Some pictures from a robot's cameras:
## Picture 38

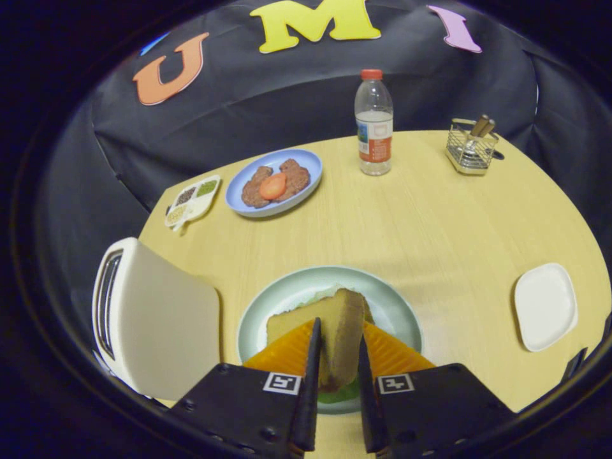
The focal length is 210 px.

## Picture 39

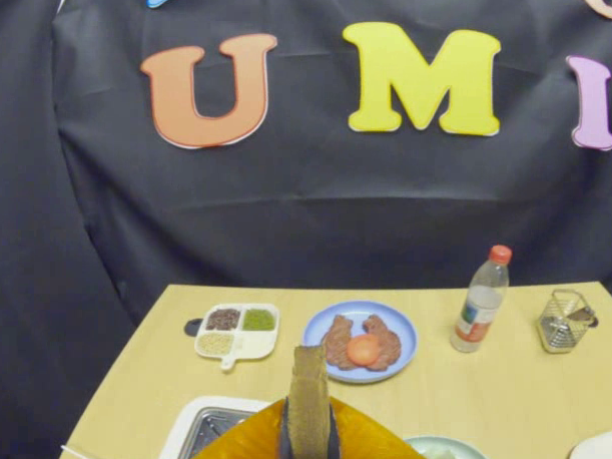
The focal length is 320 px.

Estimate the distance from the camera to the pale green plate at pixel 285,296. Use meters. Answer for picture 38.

0.234

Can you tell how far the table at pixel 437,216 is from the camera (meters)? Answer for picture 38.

0.270

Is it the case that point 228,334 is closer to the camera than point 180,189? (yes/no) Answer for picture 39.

Yes.

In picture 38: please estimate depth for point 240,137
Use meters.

0.587

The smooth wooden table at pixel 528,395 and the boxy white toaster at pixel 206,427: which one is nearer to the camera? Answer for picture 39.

boxy white toaster

